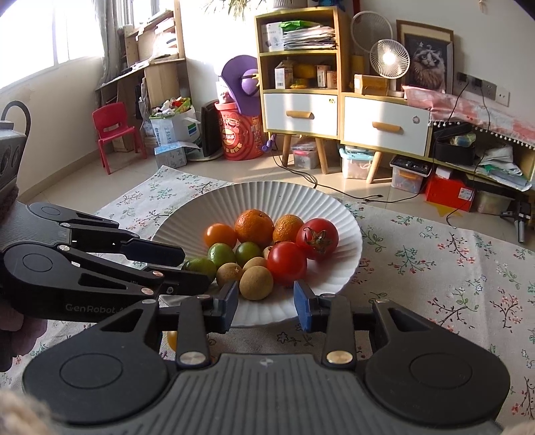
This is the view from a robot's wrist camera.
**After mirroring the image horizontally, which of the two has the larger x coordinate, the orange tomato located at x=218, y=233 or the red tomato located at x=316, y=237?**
the orange tomato

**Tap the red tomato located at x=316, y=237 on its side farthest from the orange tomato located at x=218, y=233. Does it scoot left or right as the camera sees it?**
left

